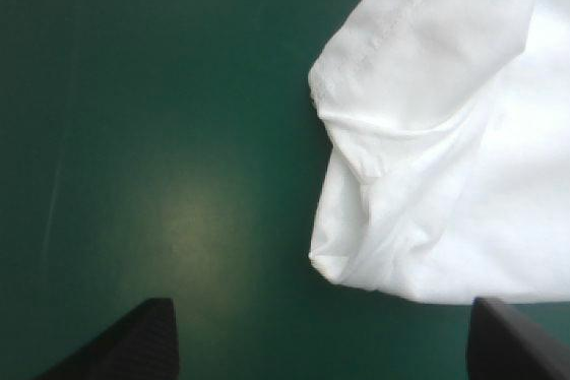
- how much to move the arm left or right and up or down so it lines up with the white cloth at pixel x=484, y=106
- Move 2.7 inches right and 1.4 inches up.
- What is the projected distance from the fingertips to the white cloth along the approach direction?
- Around 4.3 inches forward.
